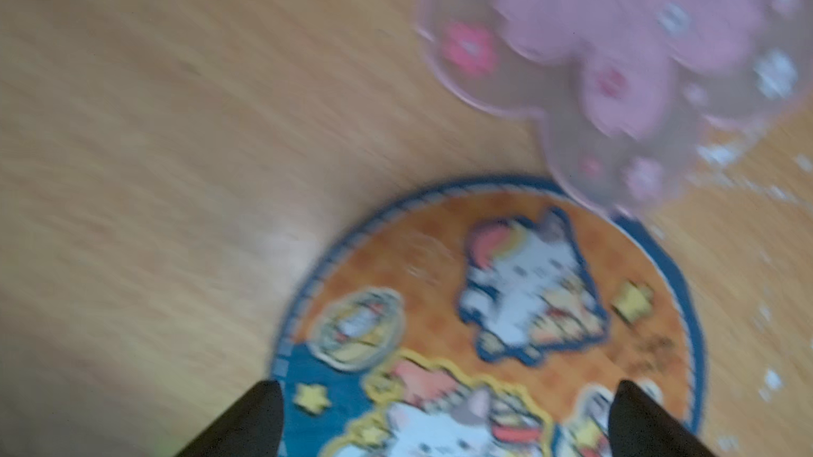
<question>Consider the pink blossom coaster at 627,31. Is the round cartoon-cat coaster at 494,317 to its right or its left in the image?</question>
<answer>left</answer>
<question>Which direction on screen, down or up, brings the pink blossom coaster at 627,31 to the round cartoon-cat coaster at 494,317?</question>
<answer>down</answer>
